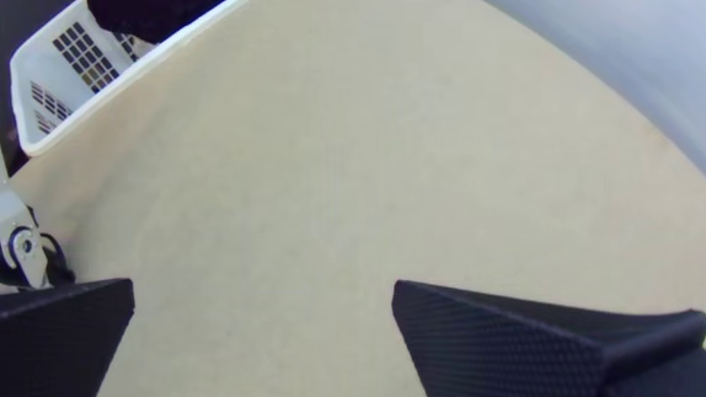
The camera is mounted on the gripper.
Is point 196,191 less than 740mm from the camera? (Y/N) Y.
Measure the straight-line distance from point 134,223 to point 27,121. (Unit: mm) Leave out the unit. 368
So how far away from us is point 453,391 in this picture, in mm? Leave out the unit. 84
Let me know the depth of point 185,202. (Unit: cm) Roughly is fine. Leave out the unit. 45
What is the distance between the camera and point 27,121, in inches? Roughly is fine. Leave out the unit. 22
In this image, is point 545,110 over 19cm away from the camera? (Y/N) Y.
